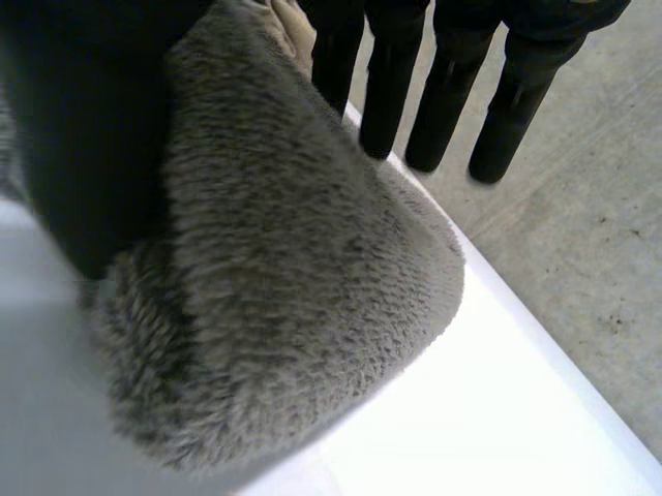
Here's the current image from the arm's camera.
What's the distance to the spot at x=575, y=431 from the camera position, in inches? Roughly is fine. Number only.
13
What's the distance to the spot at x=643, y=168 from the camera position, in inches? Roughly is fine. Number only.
21
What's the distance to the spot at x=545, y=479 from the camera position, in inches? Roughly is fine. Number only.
9
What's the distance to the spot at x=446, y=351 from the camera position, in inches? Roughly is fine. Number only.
10
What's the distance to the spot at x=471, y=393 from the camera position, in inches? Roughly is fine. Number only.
9
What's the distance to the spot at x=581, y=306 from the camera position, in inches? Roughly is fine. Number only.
22
